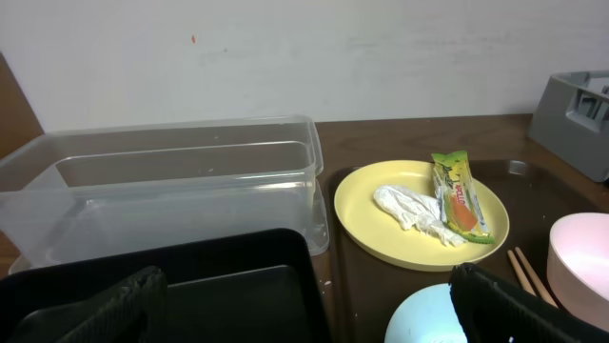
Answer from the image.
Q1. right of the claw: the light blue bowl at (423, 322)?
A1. Yes

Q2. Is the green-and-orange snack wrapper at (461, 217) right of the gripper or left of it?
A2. Pretty sure it's right.

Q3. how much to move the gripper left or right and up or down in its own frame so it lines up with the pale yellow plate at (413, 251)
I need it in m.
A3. It's 0.109 m right and 0.138 m down in the gripper's frame.

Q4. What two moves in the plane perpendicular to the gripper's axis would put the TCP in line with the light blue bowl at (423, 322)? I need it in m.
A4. Aligning the claw with the light blue bowl at (423, 322) in the end effector's frame takes 0.086 m right and 0.124 m down.

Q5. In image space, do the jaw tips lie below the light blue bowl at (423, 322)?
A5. No.

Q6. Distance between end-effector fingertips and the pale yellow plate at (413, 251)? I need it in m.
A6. Around 0.248 m, I'd say.

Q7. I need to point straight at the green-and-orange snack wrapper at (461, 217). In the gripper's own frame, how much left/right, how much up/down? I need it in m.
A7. It's 0.165 m right and 0.114 m down.

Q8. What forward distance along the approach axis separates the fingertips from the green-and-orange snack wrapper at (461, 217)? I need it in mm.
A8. Roughly 201 mm.

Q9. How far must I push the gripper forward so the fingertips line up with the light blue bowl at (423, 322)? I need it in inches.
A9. Close to 3.2 in.

